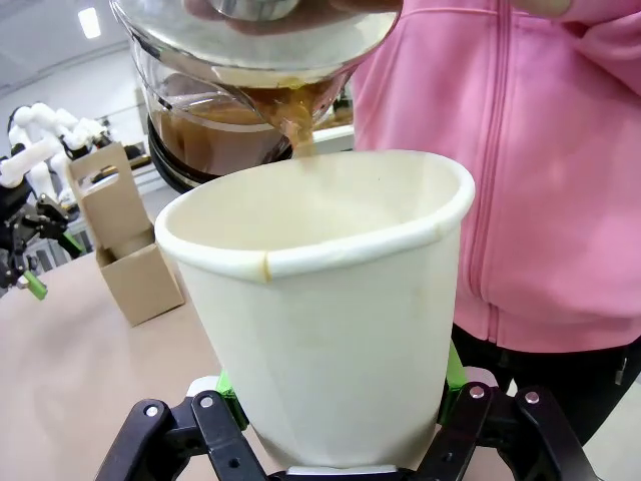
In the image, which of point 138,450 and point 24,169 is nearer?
point 138,450

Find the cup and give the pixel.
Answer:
(322, 322)

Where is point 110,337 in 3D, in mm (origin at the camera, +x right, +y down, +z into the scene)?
(-277, 116, 416)

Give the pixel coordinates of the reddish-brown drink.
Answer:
[290, 118]

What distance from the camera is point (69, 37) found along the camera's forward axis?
341.1 centimetres

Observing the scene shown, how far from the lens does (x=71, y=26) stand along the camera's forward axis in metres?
3.111

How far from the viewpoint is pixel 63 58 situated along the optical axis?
4011 mm

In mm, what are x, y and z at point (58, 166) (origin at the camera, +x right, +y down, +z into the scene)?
(-1937, -606, 2149)

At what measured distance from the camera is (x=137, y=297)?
1.396 feet

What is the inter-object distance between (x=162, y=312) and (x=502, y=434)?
0.449 m

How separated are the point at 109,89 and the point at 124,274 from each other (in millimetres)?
5987

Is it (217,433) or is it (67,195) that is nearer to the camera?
(217,433)

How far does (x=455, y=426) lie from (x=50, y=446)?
37.7 cm

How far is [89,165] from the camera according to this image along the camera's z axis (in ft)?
1.369

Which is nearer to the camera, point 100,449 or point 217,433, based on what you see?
point 217,433

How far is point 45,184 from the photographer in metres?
1.576

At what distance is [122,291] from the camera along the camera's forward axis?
1.355 feet

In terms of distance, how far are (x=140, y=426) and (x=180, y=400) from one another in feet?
0.825

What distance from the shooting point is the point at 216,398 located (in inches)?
3.87
